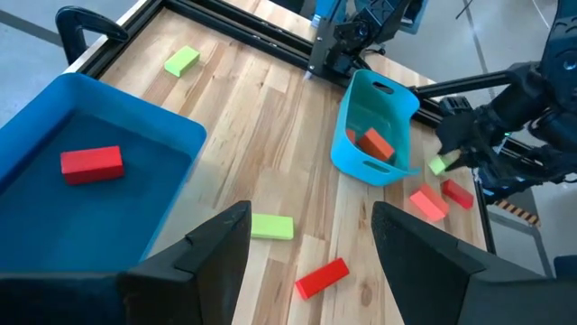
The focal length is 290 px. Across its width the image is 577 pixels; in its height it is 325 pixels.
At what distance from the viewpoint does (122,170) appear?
35.8 centimetres

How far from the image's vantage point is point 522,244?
6.573ft

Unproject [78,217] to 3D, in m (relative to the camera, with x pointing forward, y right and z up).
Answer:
(0.336, -0.246, -0.060)

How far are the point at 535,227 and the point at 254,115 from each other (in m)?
2.57

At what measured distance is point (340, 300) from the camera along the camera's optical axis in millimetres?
398

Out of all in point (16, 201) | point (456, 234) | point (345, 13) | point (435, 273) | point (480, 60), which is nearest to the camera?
point (435, 273)

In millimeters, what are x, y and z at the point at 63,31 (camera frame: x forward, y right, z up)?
(443, -348, 205)

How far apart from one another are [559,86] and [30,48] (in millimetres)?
1873

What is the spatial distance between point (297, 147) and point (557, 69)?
1.247ft

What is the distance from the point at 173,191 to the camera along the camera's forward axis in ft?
1.28

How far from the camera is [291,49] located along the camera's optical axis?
0.62m

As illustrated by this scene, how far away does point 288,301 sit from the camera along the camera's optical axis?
0.37 meters

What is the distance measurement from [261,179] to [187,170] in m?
0.12

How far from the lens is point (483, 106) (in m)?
0.48

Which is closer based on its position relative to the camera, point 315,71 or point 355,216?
point 355,216

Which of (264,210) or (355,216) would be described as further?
(355,216)

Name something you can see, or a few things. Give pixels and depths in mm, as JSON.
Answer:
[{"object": "yellow-green cube", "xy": [439, 164], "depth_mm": 579}]

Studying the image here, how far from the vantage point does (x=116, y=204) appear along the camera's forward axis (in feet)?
1.17
